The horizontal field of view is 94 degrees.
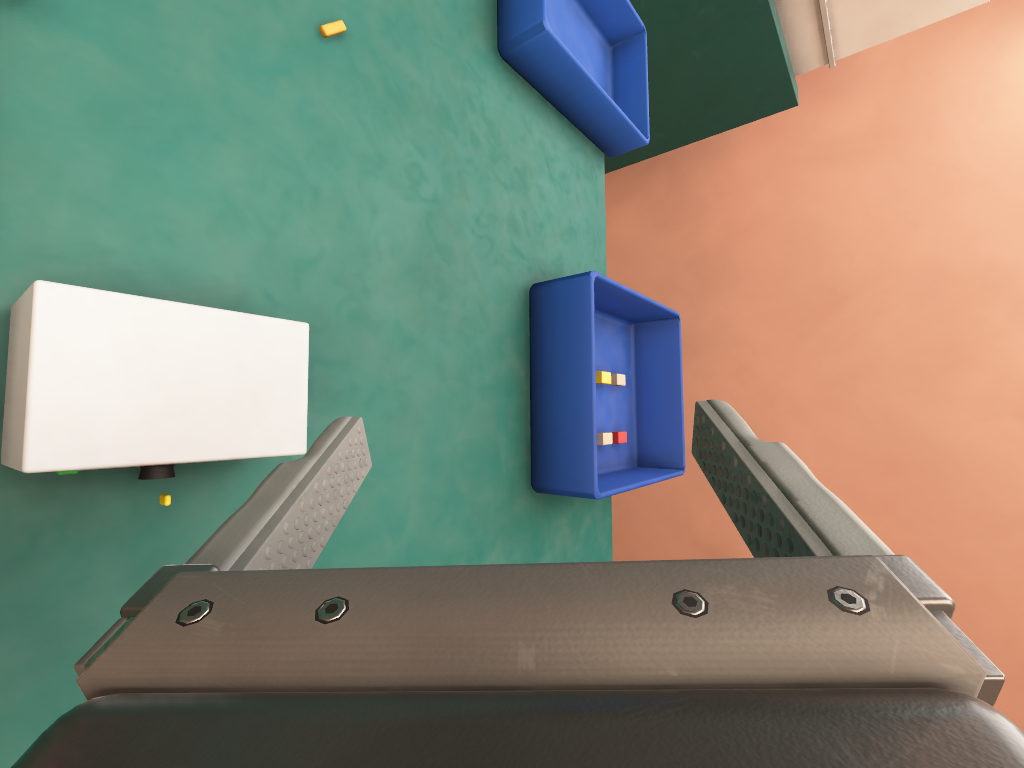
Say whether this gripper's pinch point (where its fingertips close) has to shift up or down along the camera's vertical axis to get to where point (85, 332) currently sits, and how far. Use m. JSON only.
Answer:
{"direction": "up", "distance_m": 0.040}

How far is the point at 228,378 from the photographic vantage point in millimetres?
252

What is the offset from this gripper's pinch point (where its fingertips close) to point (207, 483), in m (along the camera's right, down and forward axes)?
(-0.200, 0.046, 0.142)

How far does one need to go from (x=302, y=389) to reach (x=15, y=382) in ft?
0.40

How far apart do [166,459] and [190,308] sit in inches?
2.97

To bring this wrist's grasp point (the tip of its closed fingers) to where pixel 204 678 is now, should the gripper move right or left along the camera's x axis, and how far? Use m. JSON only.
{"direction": "left", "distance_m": 0.044}

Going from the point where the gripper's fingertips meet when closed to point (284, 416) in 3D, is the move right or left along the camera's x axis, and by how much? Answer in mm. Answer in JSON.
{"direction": "left", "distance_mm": 136}

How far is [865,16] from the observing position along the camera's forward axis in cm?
99.5

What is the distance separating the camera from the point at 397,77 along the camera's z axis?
1.459 ft

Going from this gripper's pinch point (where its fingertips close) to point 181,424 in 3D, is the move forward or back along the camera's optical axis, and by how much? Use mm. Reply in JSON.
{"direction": "forward", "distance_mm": 72}

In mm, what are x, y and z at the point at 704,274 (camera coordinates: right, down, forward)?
(728, -414, 1799)

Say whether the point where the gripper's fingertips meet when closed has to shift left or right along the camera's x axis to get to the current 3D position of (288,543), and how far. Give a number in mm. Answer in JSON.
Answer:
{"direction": "left", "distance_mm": 58}

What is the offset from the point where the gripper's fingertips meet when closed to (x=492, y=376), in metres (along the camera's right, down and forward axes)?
(-0.027, -0.026, 0.369)

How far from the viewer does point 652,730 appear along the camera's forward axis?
5.0 centimetres

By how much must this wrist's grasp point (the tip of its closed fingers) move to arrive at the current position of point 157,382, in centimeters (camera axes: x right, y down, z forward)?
(-17.5, -1.8, 6.5)

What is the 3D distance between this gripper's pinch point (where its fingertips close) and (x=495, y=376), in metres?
0.37

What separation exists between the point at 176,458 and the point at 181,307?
0.245 feet

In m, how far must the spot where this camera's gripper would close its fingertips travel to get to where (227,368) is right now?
0.18

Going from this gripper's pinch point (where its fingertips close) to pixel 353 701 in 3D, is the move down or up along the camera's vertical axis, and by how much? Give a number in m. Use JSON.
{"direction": "down", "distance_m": 0.020}

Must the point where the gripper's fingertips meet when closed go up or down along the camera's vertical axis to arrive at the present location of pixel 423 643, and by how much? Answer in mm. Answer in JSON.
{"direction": "down", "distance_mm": 17}
